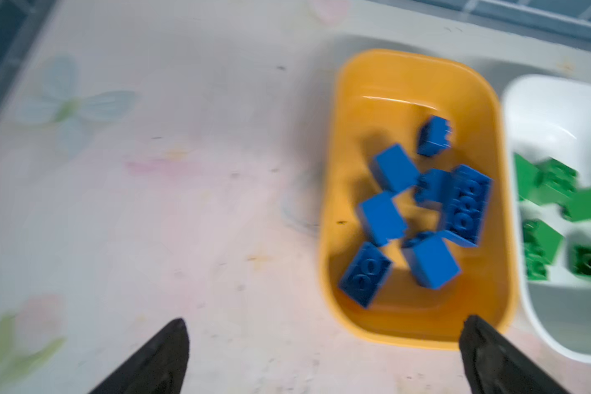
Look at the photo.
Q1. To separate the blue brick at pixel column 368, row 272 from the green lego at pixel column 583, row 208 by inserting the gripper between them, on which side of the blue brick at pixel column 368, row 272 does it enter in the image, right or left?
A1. Right

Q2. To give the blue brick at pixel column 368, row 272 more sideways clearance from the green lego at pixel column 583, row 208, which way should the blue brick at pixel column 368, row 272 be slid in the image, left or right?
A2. Left

